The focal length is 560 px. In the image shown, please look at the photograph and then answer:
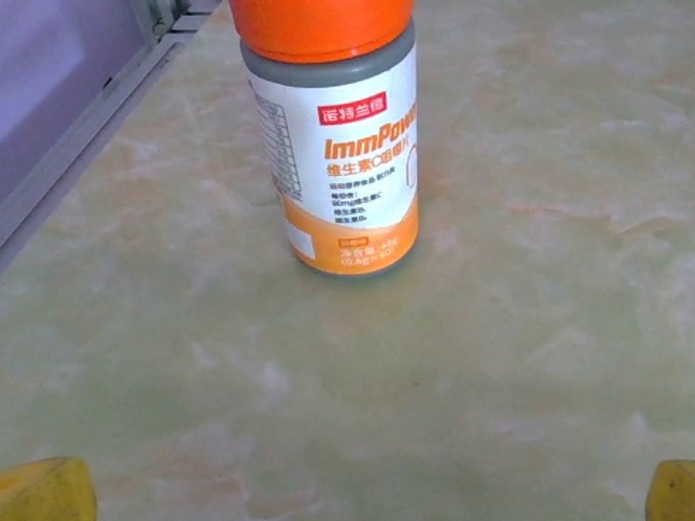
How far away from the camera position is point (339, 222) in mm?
193

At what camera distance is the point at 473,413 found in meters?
0.173

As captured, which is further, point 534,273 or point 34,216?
point 34,216

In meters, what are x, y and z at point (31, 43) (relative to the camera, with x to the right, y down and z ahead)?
(-0.193, -0.133, 0.348)

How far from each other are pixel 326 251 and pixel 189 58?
21.7cm

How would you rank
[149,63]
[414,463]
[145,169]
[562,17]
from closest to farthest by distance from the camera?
[414,463] → [145,169] → [562,17] → [149,63]

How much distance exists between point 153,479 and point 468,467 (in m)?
0.096

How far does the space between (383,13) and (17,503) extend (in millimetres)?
132

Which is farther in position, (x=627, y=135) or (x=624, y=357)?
(x=627, y=135)

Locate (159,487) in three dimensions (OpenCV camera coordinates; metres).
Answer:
(-0.057, 0.069, 0.168)

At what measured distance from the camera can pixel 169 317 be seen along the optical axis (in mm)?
214

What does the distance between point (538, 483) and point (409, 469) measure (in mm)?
37

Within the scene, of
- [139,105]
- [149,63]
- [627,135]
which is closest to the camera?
[627,135]

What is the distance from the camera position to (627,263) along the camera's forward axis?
0.208m

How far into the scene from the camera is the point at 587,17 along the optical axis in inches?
13.53

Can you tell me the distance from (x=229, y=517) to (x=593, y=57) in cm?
29.7

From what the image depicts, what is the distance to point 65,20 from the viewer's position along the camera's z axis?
37.2 centimetres

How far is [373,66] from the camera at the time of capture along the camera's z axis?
0.155 meters

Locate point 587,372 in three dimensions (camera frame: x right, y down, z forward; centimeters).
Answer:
(7.9, 3.7, 17.9)

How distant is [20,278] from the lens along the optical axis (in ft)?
0.778

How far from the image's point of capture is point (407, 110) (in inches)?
6.85

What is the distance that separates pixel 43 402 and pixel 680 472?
19.3 cm

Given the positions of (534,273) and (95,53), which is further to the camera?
(95,53)
